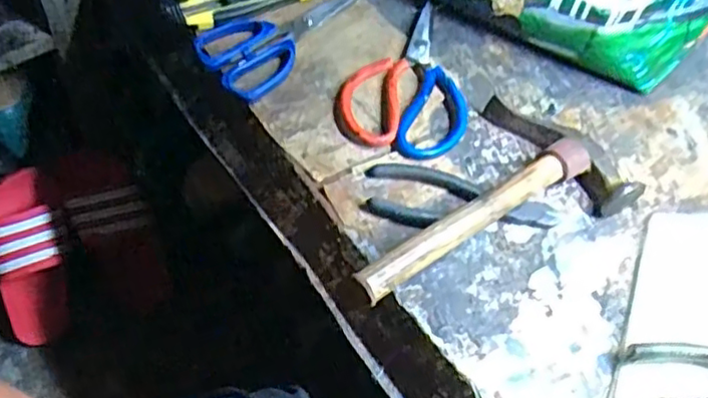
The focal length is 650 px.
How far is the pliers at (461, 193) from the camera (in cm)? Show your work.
Edge pixels: (364, 174), (557, 222)
Real size parallel to the image plane ≈ 16.0 cm
Size in the image = √((557 − 364)² + (222 − 174)²) = 199 px
Distance from the camera = focal length × real size / size in the image = 650 × 16.0 / 199 = 52.3 cm
